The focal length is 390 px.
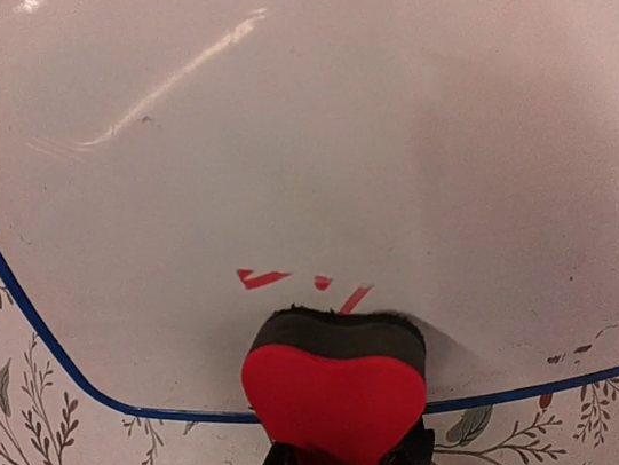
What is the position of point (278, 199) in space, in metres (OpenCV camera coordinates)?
(-0.006, -0.006, 0.075)

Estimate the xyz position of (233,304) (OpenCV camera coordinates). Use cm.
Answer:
(-1.8, 1.7, 9.0)

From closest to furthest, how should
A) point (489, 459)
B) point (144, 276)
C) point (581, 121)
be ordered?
point (581, 121) < point (144, 276) < point (489, 459)

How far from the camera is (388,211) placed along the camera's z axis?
75mm

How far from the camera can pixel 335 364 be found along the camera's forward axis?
0.234ft

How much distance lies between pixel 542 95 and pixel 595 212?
33mm

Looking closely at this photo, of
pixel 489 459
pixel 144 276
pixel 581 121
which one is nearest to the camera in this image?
pixel 581 121

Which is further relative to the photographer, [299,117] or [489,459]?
[489,459]

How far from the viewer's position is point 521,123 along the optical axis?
63mm

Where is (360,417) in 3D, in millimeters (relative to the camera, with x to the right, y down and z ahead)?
(10, 38, 73)

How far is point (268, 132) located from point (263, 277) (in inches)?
1.28

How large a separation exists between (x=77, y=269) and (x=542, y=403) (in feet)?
0.553

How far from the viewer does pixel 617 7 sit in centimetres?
4.8

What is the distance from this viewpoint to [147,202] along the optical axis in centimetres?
7.7

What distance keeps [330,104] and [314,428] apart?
0.065m

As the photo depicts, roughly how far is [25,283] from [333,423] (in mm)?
92

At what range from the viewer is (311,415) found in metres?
0.076

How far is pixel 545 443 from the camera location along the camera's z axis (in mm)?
122

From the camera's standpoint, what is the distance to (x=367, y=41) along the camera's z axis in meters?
0.057

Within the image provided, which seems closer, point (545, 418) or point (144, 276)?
point (144, 276)

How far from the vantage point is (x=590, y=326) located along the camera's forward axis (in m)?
0.093

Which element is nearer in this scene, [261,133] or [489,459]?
[261,133]
